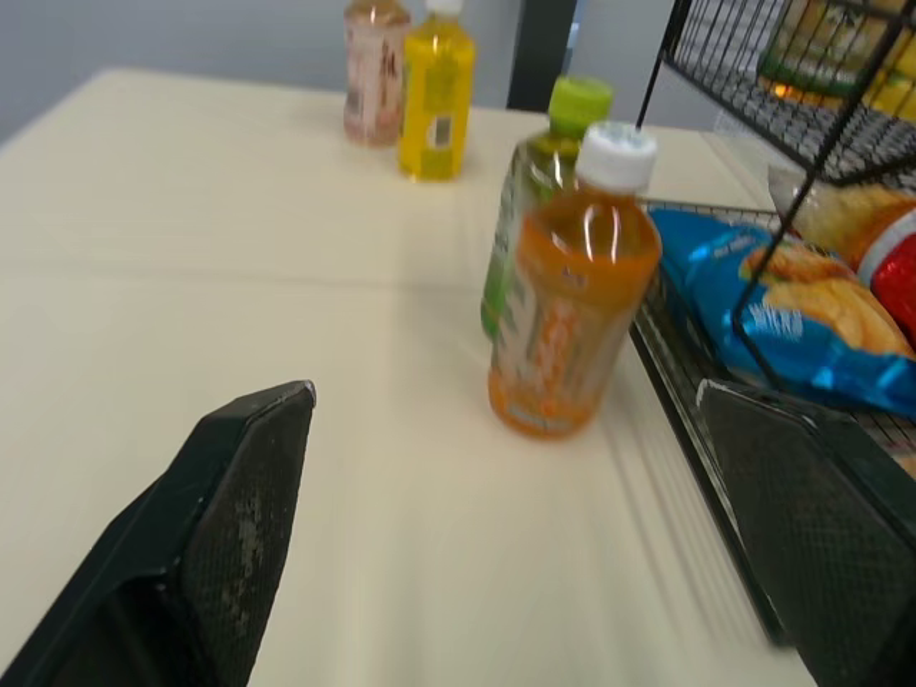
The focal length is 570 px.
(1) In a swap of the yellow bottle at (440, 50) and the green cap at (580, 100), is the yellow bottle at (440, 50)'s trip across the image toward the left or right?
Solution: Right.
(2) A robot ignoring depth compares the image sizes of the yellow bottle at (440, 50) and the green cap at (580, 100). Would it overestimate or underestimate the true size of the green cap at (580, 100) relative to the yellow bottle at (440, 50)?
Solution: Overestimate.
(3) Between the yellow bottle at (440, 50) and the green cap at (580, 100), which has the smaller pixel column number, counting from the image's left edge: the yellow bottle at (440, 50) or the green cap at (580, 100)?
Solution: The yellow bottle.
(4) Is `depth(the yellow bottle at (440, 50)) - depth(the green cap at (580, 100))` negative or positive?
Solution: Positive.
